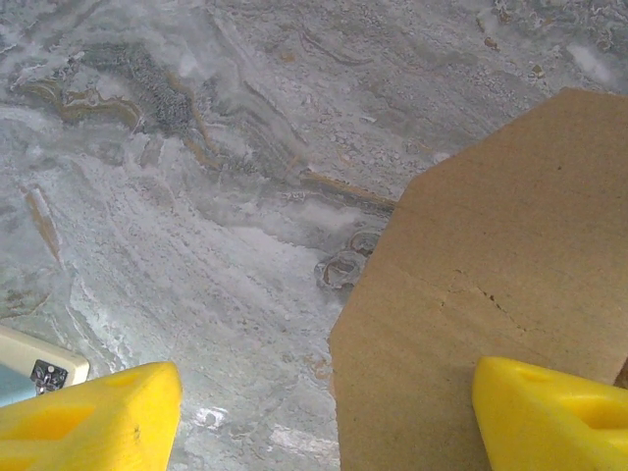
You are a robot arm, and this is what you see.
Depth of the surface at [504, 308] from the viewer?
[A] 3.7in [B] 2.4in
[A]
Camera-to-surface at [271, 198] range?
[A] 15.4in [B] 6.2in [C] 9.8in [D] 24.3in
[C]
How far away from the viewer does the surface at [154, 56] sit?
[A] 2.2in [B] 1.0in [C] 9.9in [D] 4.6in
[C]
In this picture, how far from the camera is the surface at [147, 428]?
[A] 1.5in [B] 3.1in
[B]
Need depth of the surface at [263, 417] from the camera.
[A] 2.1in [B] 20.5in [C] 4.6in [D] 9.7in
[D]
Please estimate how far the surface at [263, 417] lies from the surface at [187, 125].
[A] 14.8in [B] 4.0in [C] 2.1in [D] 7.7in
[D]
